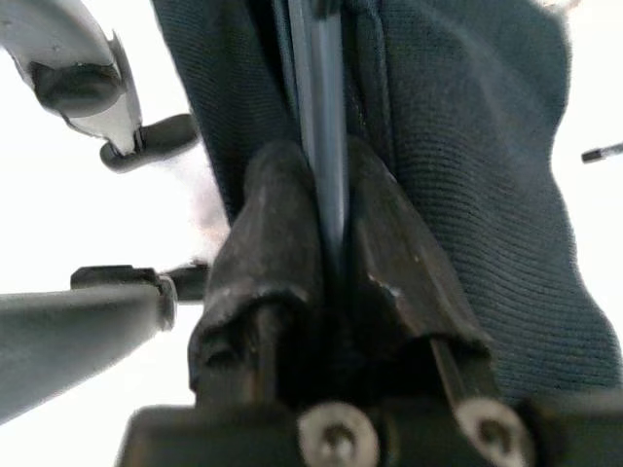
1. farther from camera: the spot at pixel <446, 201> than the spot at pixel <37, 363>? Answer yes or no.
no
2. I'd like the distance from the camera to the spot at pixel <83, 181>.
Roughly 703 millimeters.
3. Is the spot at pixel <367, 164> in excess of 40 millimeters from the lens? Answer yes or no.
yes
4. Measure how much further back the spot at pixel <47, 37> is relative to the spot at pixel <534, 318>.
Roughly 229 millimeters farther from the camera.
5. Now find how far the spot at pixel <83, 181> is from the spot at pixel <169, 320>.
Around 419 millimeters.
6. Guess how far the spot at pixel <169, 320> is from the lens.
That's 428 millimeters.
